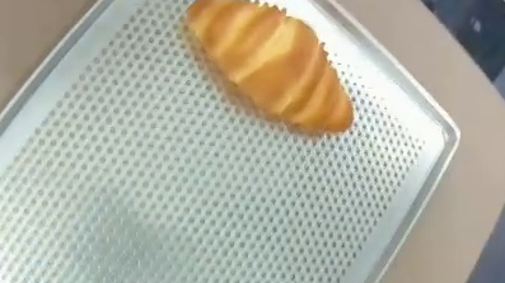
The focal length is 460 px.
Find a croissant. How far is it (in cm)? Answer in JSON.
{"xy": [269, 64], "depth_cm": 29.8}
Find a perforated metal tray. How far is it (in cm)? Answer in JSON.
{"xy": [64, 263], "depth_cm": 31.1}
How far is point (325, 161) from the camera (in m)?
0.357
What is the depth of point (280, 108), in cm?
31.9
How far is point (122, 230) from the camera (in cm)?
32.0
